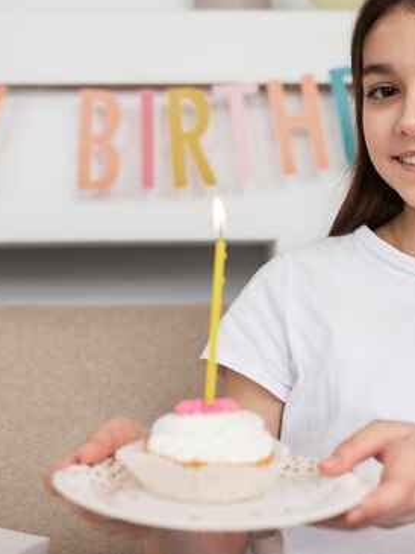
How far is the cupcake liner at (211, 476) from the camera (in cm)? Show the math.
Endpoints: (114, 457), (285, 462)
Real size ~ 11.0 cm
Apparent size = sqrt((285 - 114)**2 + (462 - 457)**2) = 171 px
Focal length ~ 1020 px
Depth = focal length * real size / apparent size = 1020 * 11.0 / 171 = 65.6 cm
